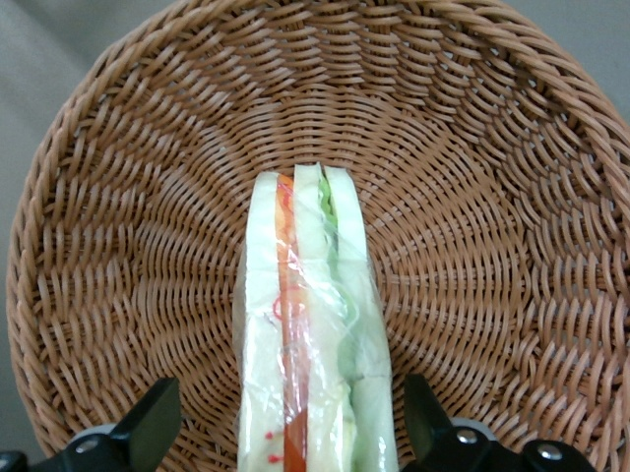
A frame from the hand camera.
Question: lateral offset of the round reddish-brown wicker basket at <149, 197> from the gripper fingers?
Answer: left: 3.3 in

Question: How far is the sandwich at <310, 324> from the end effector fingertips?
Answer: 1.7 in

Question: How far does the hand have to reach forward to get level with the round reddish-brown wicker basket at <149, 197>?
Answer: 2.7 in

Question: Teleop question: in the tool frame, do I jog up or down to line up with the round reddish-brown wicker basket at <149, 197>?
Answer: up

